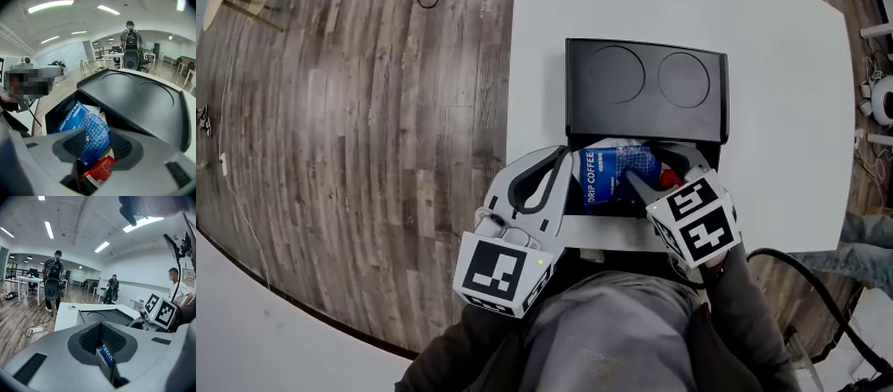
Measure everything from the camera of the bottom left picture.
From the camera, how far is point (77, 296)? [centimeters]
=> 324.4 centimeters
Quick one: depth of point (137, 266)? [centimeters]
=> 216.7 centimeters
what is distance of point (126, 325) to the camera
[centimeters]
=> 20.7 centimeters
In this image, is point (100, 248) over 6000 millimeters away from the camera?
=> no
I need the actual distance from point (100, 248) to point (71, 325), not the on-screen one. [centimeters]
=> 335.3 centimeters
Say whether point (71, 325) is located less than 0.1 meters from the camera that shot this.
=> no
